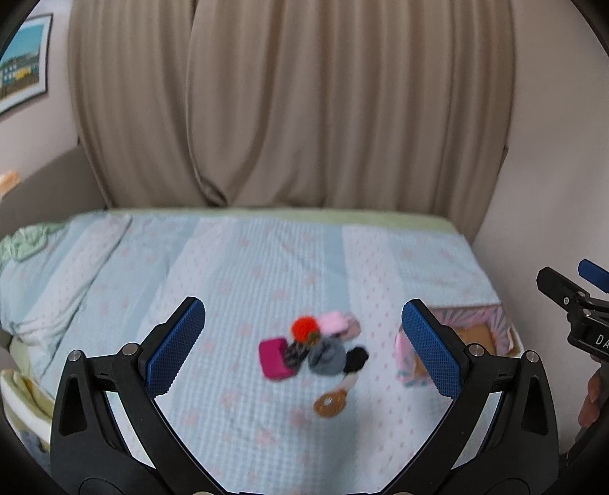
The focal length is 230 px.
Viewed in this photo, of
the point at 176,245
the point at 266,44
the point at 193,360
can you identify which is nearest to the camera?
the point at 193,360

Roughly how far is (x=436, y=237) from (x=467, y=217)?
0.182m

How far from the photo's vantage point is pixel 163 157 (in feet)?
2.577

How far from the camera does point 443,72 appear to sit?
59.6 centimetres

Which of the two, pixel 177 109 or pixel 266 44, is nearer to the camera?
pixel 266 44

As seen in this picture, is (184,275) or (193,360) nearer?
(193,360)

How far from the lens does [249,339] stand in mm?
561

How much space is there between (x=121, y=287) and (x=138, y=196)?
0.460 metres

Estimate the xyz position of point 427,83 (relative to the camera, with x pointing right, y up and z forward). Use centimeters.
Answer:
(46.3, 57.4, 64.9)

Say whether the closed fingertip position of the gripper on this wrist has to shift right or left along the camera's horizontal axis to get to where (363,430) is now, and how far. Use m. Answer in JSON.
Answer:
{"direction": "right", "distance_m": 0.128}

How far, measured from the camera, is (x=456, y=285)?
0.705 meters

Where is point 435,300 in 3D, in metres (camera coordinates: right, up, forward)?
(0.430, -0.209, 0.658)

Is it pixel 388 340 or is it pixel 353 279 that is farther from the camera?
pixel 353 279

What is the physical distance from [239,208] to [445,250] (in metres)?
0.897

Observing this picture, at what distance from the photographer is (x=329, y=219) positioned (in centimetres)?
100.2

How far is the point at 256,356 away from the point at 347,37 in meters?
1.024

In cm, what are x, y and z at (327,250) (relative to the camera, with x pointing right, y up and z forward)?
(9.0, -5.4, 87.7)

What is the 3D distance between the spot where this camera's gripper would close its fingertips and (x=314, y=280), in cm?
62.9

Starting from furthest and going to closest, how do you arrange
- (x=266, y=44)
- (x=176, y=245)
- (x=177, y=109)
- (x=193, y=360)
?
(x=176, y=245)
(x=177, y=109)
(x=266, y=44)
(x=193, y=360)

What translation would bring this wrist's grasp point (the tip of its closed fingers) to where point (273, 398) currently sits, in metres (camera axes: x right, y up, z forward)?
(-0.068, -0.328, 0.299)

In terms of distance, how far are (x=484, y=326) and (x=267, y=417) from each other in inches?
23.64

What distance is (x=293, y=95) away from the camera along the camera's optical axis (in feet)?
2.309

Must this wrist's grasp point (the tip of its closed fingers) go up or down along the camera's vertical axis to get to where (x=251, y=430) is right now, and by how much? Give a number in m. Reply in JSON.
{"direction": "down", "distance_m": 0.375}

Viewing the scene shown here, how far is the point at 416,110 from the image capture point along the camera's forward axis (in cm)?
72.4

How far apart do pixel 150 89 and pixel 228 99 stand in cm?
37.1

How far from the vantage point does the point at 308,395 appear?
44.0cm

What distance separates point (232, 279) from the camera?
0.742 meters
